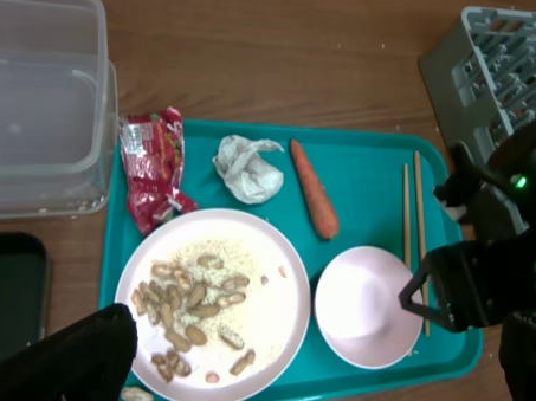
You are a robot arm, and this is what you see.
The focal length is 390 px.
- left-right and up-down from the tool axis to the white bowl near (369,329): 5.5cm right / 25.2cm down
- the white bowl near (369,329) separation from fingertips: 35.2cm
